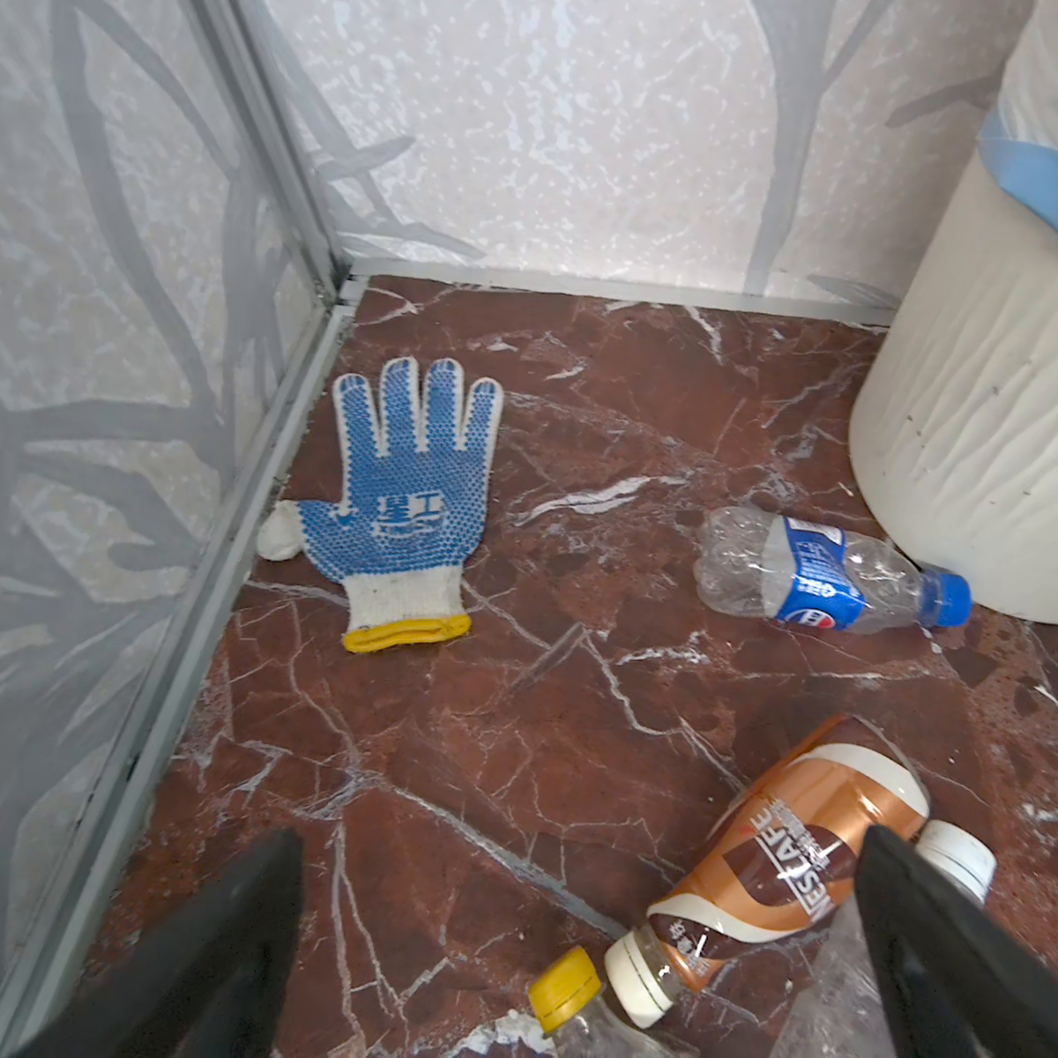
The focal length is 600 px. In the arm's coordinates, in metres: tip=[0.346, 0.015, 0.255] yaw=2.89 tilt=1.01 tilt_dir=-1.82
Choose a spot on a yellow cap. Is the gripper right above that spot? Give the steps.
Yellow cap: pixel (566, 986)
Going straight down, the gripper lands at: (570, 901)
Gap right in the image ≈ -0.002 m
Gap up in the image ≈ -0.029 m
Image right, in the arm's axes = (cos(yaw), sin(yaw)) = (cos(2.89), sin(2.89)) = (-0.969, 0.249)
Image up, in the arm's axes = (-sin(yaw), cos(yaw)) = (-0.249, -0.969)
Move = gap right × image right + gap up × image up = -0.002 × (-0.969, 0.249) + (-0.029) × (-0.249, -0.969) = (0.009, 0.028) m
New position = tip + move = (0.346, 0.015) + (0.009, 0.028) = (0.355, 0.043) m
Length of the move = √(0.009² + 0.028²) = 0.029 m
Lined up (within 0.02 m)? 0.029 ≥ 0.02, so no
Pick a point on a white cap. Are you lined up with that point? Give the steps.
White cap: pixel (948, 846)
Going straight down, the gripper lands at: (570, 901)
Gap right in the image ≈ 0.176 m
Gap up in the image ≈ 0.018 m
Image right, in the arm's axes = (cos(yaw), sin(yaw)) = (cos(2.89), sin(2.89)) = (-0.969, 0.249)
Image up, in the arm's axes = (-sin(yaw), cos(yaw)) = (-0.249, -0.969)
Move = gap right × image right + gap up × image up = 0.176 × (-0.969, 0.249) + 0.018 × (-0.249, -0.969) = (-0.175, 0.026) m
New position = tip + move = (0.346, 0.015) + (-0.175, 0.026) = (0.171, 0.041) m
Length of the move = √((-0.175)² + 0.026²) = 0.177 m
Lined up (within 0.02 m)? 0.177 ≥ 0.02, so no
